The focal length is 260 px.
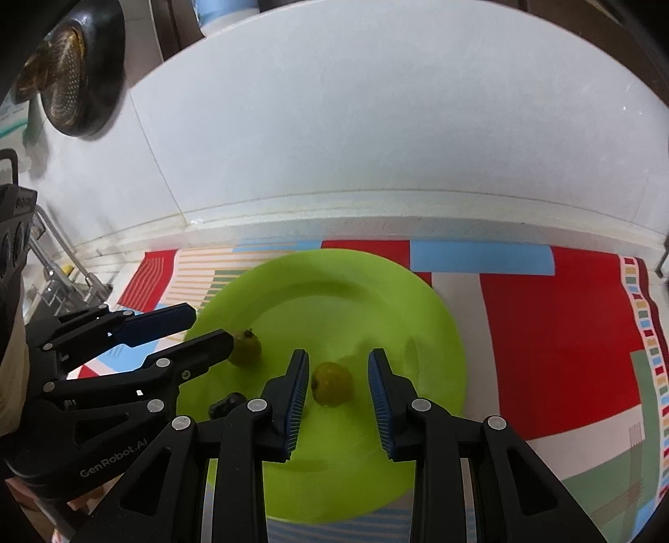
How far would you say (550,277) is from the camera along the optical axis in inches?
7.36

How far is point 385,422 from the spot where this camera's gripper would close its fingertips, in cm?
5.8

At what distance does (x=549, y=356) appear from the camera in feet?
0.484

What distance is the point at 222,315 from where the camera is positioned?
210 mm

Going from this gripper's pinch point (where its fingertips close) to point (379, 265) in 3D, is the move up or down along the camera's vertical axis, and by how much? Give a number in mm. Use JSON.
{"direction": "up", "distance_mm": 55}

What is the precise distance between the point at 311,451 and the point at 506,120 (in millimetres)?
283

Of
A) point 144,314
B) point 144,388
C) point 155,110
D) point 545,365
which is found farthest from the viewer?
point 155,110

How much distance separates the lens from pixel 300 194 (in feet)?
0.788

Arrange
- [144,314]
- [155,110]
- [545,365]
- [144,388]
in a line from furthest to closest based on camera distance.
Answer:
[155,110] > [545,365] > [144,314] > [144,388]

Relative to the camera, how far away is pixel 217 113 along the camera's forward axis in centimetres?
17.7

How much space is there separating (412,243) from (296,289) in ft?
0.375

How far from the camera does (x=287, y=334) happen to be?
201 mm

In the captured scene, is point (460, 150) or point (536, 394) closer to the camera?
point (536, 394)

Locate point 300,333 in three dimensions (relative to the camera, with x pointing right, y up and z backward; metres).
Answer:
(-0.030, -0.036, -0.200)

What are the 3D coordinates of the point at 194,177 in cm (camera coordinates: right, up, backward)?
(-16.0, 12.2, -23.5)

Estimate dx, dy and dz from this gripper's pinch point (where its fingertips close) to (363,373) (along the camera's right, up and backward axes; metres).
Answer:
(0.016, -0.022, -0.040)

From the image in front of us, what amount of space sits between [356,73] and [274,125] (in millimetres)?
84

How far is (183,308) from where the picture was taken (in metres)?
0.143

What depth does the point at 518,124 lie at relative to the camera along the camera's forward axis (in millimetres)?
141

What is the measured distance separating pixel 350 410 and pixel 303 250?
151mm

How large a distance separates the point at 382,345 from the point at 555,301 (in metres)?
0.169

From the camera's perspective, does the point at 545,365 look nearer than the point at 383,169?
Yes

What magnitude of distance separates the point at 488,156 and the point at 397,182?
0.088 m

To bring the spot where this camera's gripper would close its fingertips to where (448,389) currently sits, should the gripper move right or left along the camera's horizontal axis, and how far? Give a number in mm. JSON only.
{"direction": "right", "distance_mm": 66}

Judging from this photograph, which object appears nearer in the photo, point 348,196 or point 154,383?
point 154,383

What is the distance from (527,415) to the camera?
0.126 m

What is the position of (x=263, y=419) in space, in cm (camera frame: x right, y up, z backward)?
(-2.3, -4.0, -6.9)
